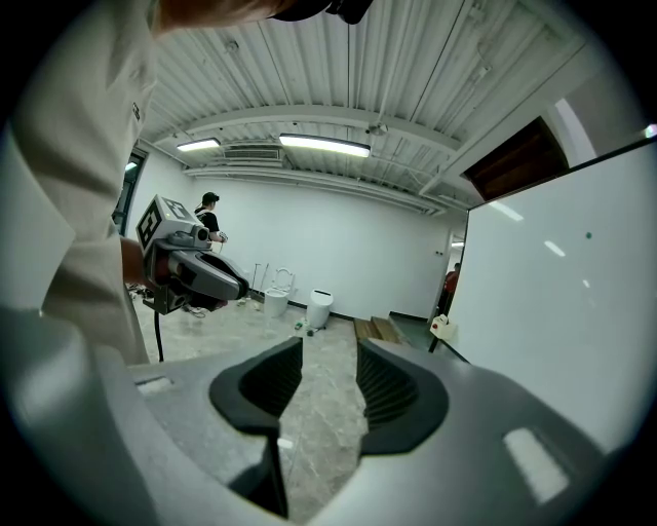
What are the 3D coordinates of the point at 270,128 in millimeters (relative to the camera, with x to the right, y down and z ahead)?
(-933, -2086, 1898)

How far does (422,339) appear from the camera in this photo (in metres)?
2.078

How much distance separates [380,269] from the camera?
9.820 ft

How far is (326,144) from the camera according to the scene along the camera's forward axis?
1674 mm

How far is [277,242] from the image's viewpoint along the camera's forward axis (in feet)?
10.238

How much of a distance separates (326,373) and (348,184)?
289.5 cm

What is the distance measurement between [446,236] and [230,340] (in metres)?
4.203

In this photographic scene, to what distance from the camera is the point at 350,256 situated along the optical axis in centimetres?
302.7

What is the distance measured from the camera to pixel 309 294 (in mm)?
3103

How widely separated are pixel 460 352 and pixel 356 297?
2438 mm

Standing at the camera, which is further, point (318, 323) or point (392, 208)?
point (392, 208)

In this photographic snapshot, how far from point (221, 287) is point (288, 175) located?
124.23 inches

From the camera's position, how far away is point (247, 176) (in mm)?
3152

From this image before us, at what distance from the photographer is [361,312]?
3041 millimetres

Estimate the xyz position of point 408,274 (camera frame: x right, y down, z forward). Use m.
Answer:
(1.598, 0.269, 2.958)

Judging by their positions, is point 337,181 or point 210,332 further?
point 337,181

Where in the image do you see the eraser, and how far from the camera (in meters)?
(443, 327), 0.726 meters

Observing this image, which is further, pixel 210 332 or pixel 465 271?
pixel 210 332
